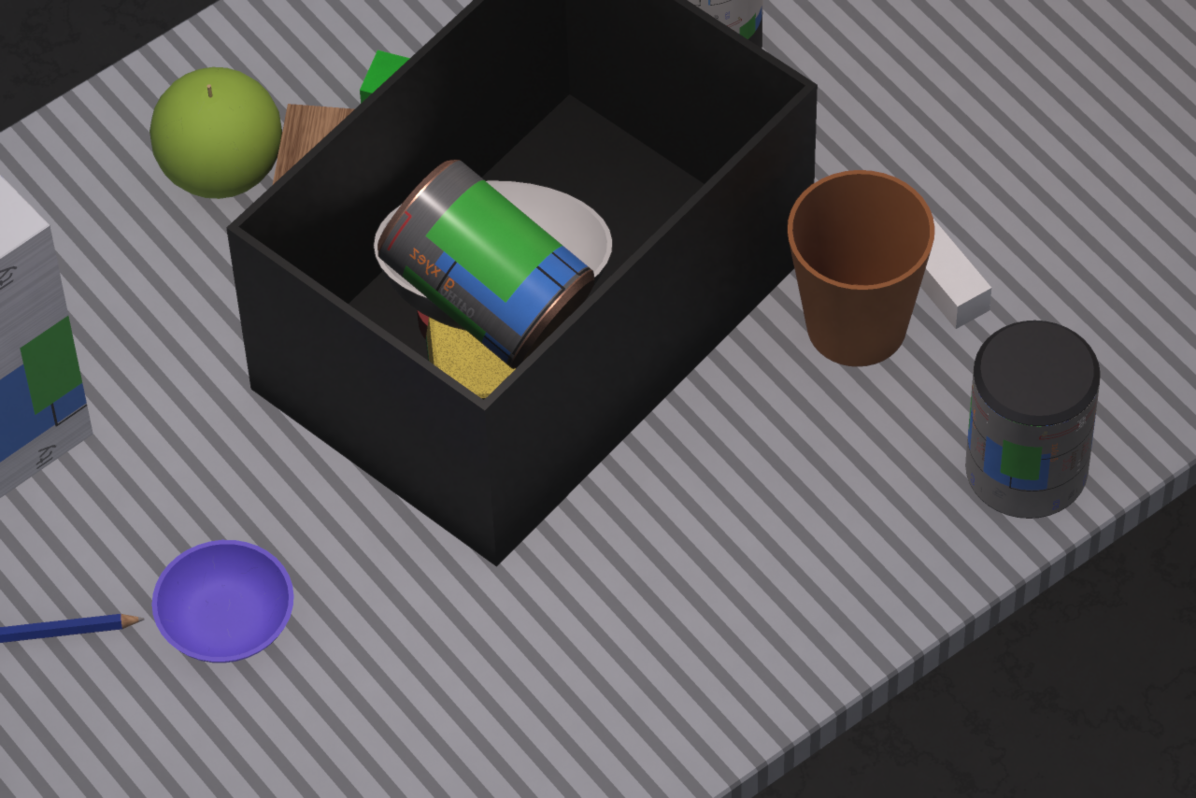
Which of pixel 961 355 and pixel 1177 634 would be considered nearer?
pixel 961 355

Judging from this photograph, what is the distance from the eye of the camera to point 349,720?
8.776ft

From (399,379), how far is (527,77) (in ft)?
0.974

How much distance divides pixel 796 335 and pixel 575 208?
0.159 metres

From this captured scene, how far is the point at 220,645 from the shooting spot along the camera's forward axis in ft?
8.859

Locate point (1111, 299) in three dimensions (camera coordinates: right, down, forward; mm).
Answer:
(318, -62, 2828)

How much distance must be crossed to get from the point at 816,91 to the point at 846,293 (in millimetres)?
122

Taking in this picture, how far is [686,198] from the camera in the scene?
2874 millimetres

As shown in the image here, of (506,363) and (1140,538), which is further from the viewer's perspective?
(1140,538)

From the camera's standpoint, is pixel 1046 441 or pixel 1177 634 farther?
pixel 1177 634

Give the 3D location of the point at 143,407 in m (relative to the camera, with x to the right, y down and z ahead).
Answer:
(-0.278, 0.005, 2.799)

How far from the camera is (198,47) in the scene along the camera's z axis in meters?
2.952

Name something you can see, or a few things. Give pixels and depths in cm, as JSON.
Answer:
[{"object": "bowl", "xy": [222, 601], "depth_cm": 271.7}, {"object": "cup", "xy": [860, 263], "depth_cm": 281.9}]

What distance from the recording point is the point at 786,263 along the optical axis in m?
2.830

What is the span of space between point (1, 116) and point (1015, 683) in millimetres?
986

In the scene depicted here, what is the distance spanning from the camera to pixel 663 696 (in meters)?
2.679

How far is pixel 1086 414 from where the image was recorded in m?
2.665

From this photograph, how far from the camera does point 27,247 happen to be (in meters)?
2.606
